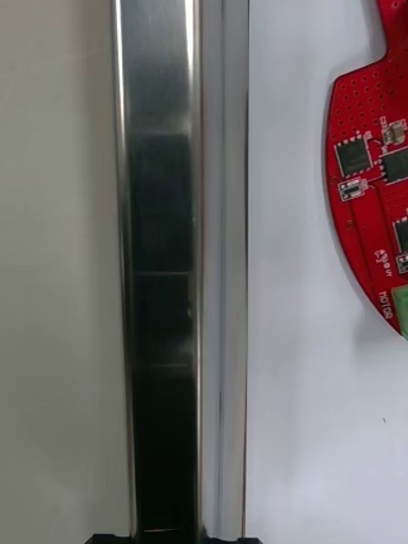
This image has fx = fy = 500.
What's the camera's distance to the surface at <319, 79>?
0.098 meters
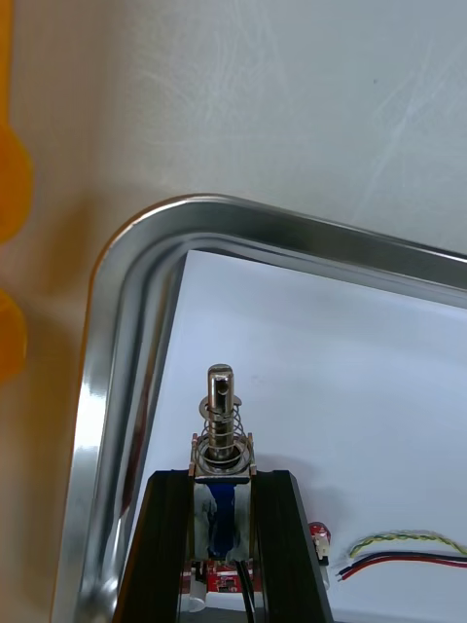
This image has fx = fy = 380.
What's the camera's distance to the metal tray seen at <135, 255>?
0.121 meters
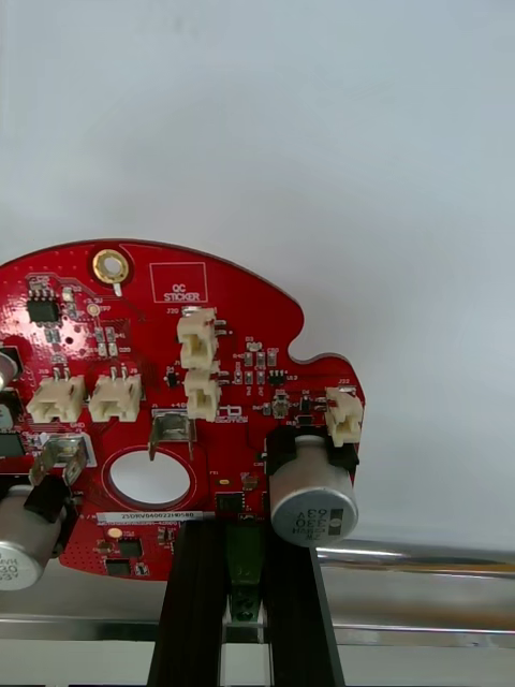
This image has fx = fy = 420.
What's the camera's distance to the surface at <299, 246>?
0.123 meters
